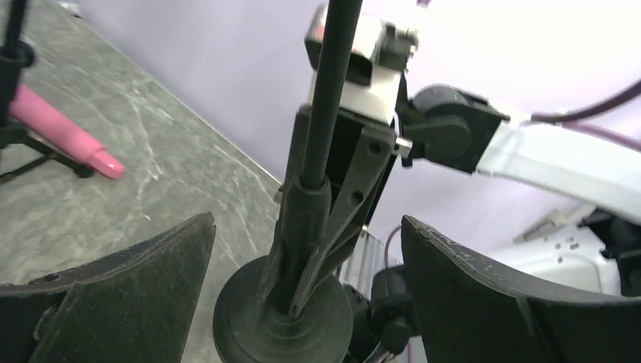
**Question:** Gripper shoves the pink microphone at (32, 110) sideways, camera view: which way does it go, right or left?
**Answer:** Left

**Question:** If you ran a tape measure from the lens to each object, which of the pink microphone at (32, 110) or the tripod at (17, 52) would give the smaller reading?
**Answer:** The tripod

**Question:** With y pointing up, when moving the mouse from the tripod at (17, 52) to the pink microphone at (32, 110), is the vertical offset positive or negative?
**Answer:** Negative

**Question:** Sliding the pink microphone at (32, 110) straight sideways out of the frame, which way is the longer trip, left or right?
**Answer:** Right

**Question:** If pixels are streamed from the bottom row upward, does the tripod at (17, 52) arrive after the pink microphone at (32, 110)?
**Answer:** Yes

